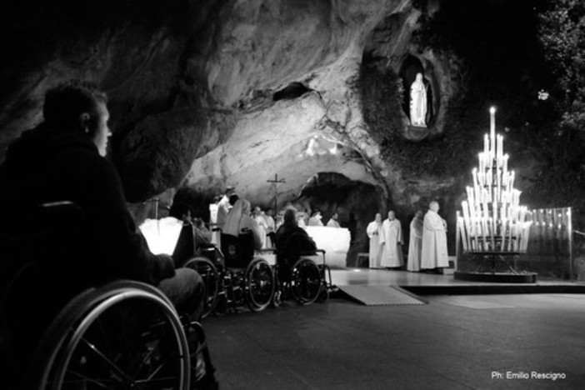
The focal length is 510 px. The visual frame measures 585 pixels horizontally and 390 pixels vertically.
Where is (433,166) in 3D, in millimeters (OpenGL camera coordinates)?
(3886, 791, -13953)

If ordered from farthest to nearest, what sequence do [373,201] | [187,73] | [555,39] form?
[373,201]
[555,39]
[187,73]

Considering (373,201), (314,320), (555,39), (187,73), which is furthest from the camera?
(373,201)

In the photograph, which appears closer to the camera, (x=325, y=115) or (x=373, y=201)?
(x=325, y=115)

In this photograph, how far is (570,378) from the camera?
2.70 meters

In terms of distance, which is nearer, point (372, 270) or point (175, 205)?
point (175, 205)

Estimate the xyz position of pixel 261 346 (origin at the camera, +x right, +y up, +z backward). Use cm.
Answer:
(-22, -107, -359)

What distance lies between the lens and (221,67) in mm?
9523

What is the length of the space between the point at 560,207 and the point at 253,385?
11.4 m

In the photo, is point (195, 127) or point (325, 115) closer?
point (195, 127)

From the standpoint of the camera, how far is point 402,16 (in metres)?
13.2

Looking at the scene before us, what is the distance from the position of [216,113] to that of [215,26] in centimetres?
180

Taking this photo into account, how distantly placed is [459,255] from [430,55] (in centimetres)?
623

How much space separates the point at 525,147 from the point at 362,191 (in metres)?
6.74

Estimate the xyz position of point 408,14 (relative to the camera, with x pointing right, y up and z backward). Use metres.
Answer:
(3.03, 4.70, -13.20)

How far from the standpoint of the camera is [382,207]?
16.4 metres

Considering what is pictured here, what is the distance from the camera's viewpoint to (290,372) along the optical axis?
281 cm

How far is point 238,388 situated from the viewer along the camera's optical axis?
2.48 metres

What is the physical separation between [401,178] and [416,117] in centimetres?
179

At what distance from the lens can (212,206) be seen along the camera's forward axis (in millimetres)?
14094

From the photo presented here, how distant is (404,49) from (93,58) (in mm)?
9564

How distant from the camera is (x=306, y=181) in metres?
18.0

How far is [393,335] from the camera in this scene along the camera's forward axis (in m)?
4.05
